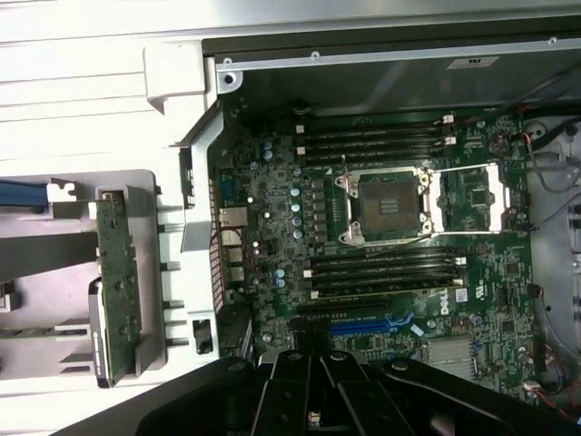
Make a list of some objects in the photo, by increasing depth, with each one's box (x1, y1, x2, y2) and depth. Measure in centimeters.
1. green circuit board card: [89, 192, 141, 388]; 29.9 cm
2. green computer motherboard: [214, 111, 535, 396]; 35.3 cm

